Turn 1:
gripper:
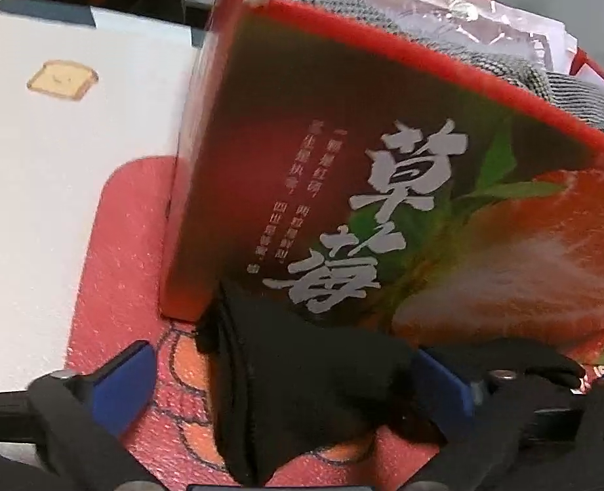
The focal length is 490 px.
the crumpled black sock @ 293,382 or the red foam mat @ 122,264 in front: crumpled black sock
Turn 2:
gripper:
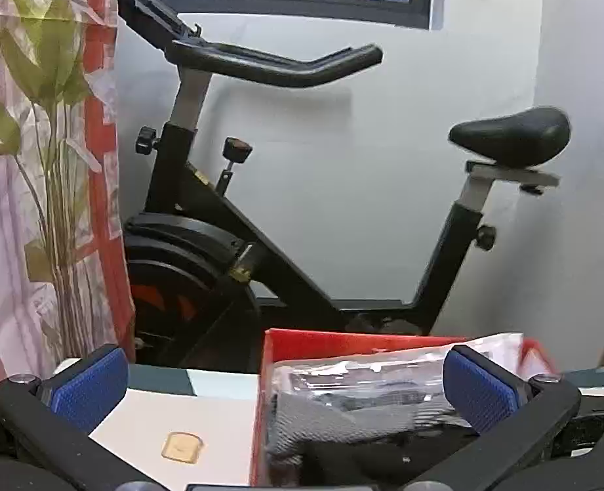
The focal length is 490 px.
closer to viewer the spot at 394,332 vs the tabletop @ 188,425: tabletop @ 188,425
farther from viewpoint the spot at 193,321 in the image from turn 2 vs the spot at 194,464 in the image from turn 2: spot at 193,321 in the image from turn 2
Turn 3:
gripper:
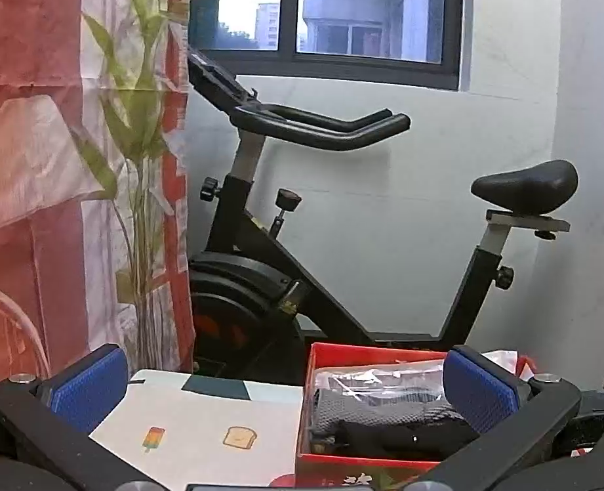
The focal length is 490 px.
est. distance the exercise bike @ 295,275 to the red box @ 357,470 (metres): 0.697
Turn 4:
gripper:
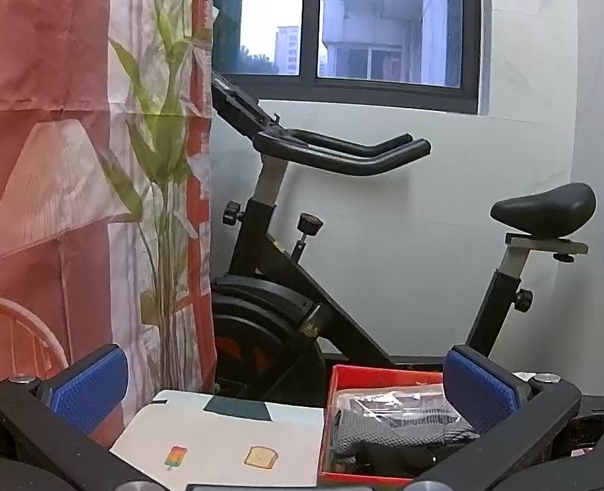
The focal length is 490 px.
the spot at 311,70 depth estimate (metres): 1.391
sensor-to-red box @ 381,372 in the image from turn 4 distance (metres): 0.630
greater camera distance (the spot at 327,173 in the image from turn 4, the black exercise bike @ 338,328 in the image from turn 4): spot at 327,173 in the image from turn 4
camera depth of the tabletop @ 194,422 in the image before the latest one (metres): 0.644
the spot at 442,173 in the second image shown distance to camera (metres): 1.187
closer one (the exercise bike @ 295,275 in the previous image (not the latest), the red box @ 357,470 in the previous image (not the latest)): red box
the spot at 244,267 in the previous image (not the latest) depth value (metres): 1.083
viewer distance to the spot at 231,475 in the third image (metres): 0.552
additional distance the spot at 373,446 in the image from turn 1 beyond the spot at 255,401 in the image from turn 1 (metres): 0.031
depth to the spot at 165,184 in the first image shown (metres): 0.238
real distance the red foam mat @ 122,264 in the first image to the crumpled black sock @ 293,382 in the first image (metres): 0.090
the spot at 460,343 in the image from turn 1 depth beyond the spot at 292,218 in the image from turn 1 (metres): 0.057
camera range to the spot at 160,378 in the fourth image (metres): 0.771
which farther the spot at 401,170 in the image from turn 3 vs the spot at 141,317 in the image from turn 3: spot at 401,170 in the image from turn 3
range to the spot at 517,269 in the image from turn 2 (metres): 1.187
